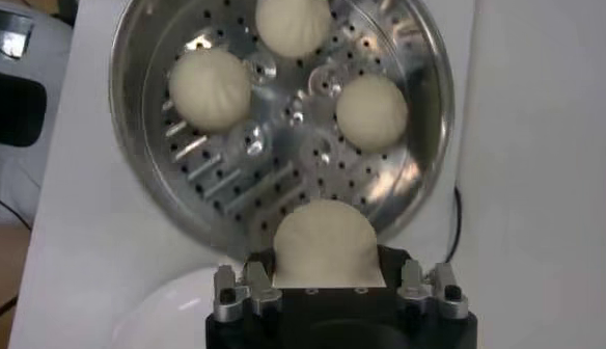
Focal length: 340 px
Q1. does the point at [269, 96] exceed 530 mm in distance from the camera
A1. No

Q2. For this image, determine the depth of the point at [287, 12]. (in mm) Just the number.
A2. 323

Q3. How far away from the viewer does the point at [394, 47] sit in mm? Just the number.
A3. 357

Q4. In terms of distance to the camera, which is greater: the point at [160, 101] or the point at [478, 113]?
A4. point at [478, 113]

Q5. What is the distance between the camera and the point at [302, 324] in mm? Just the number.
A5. 139

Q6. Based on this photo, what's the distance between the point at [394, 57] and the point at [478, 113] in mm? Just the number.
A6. 278

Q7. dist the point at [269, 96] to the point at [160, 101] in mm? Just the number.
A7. 106

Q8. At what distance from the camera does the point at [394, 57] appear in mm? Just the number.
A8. 361

